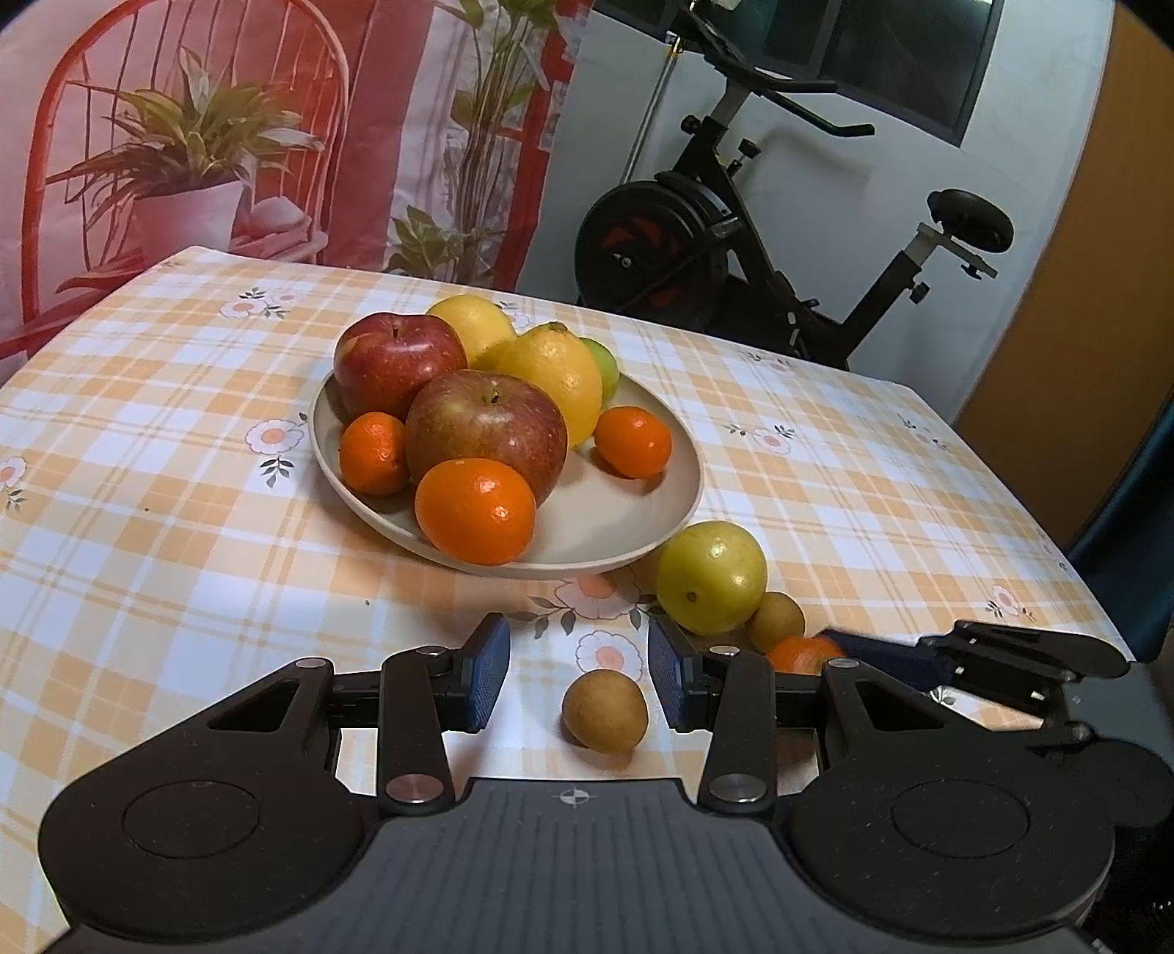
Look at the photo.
(1) How wide is the small orange at (475, 505) from the gripper's point of view? Report lengths in mm. No need to be exact.
Solution: About 40mm.
(2) Can you see whether the large red apple at (385, 356) or the small orange at (475, 505) is farther from the camera?
Solution: The large red apple.
(3) Which is closer to the camera if you compare the plate and the exercise bike?
Solution: The plate.
